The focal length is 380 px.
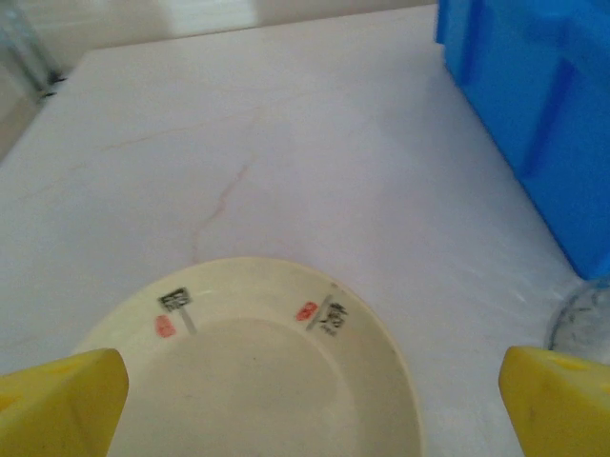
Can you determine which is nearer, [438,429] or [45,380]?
[45,380]

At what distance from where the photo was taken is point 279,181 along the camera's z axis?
0.241m

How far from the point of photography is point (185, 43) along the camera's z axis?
393 mm

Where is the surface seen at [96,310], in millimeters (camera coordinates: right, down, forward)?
(-110, 44, 196)

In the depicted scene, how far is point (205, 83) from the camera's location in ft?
1.098

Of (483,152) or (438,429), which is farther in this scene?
(483,152)

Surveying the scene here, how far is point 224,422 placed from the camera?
15.2cm

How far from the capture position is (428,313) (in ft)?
0.566

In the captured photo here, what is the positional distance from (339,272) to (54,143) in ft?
0.874

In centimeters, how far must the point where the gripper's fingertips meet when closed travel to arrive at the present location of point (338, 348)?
7.2

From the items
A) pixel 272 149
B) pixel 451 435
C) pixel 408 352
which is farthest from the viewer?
pixel 272 149

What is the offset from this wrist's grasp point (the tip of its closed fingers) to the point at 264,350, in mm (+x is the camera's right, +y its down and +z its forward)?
(-20, 21, 75)

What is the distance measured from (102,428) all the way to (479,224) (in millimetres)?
188

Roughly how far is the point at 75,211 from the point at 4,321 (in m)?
0.078

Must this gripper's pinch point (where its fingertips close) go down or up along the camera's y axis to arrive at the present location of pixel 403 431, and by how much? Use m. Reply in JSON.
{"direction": "down", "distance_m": 0.037}

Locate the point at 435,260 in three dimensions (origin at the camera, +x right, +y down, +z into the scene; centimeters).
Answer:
(6.6, 1.6, 19.0)

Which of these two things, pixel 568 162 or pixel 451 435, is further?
pixel 568 162

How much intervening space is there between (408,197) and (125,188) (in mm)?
188

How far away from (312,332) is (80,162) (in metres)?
0.230

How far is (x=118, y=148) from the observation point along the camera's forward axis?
11.36 inches

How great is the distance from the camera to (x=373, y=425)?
0.140 meters

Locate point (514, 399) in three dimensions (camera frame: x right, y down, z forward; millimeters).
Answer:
(50, 41, 88)

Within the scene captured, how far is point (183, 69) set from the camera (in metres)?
0.356

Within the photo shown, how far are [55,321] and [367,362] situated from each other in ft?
0.534

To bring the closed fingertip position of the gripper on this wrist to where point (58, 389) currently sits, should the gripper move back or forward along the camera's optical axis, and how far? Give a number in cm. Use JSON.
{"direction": "back", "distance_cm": 2.2}

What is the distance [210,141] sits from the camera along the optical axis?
278 mm

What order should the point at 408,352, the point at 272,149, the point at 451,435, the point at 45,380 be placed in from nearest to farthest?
1. the point at 45,380
2. the point at 451,435
3. the point at 408,352
4. the point at 272,149
